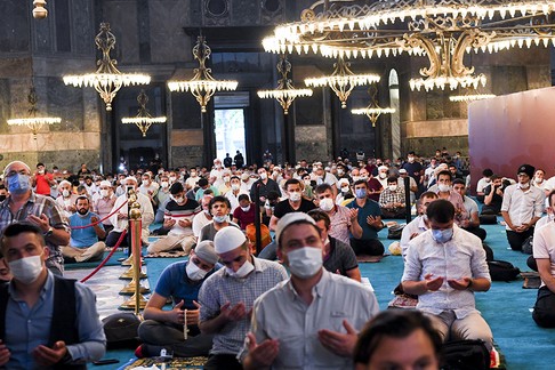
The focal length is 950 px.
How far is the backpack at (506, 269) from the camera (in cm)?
1047.7
